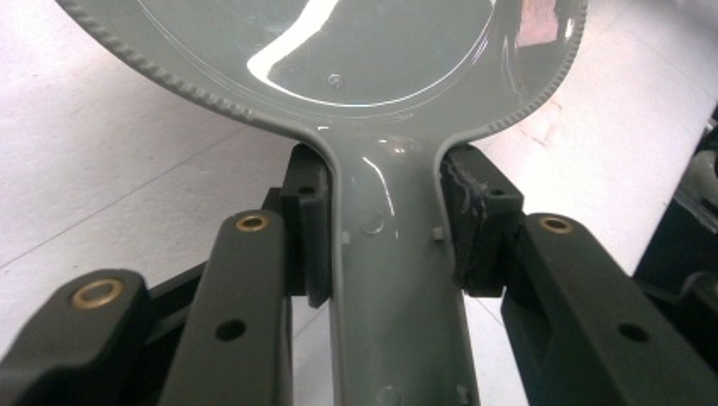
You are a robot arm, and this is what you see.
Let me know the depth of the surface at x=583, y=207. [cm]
about 21.6 centimeters
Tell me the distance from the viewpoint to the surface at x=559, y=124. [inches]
about 9.6 inches
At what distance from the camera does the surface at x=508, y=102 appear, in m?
about 0.120 meters
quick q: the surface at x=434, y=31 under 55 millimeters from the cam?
no
